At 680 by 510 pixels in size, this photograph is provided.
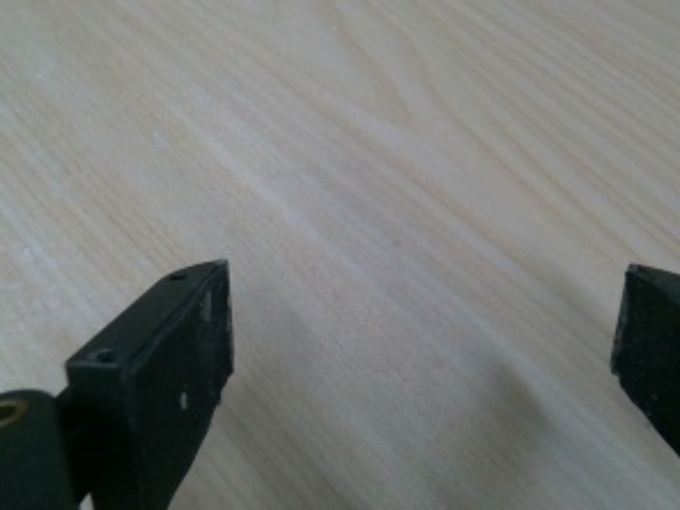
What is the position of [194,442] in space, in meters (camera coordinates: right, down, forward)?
(-0.022, 0.029, 0.078)

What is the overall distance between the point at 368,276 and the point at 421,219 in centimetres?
2.2

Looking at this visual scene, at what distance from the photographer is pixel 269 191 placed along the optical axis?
129 mm

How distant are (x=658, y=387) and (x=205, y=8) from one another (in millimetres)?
155

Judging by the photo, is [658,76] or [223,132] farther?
[658,76]

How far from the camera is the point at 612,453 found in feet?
0.35

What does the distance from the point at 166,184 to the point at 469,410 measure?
9.0cm

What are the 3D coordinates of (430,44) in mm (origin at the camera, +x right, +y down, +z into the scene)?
(29, -67, 156)

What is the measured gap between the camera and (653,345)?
78 millimetres

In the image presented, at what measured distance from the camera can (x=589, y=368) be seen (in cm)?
11.4

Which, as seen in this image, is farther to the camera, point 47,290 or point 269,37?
point 269,37

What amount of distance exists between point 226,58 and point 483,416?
11.9cm

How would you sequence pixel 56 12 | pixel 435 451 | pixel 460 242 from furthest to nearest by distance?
pixel 56 12 > pixel 460 242 > pixel 435 451

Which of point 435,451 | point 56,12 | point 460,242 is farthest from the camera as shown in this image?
point 56,12

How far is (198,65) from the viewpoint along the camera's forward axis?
144mm

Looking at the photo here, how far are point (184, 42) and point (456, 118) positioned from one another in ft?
0.27

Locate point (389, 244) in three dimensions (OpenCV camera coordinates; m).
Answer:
(0.013, -0.003, 0.125)

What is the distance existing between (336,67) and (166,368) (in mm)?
109

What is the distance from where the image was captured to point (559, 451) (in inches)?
4.18

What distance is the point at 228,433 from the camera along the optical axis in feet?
0.34

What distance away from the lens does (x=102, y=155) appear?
12.9cm

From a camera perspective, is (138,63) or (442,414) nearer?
(442,414)

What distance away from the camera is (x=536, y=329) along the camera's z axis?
11.8 centimetres
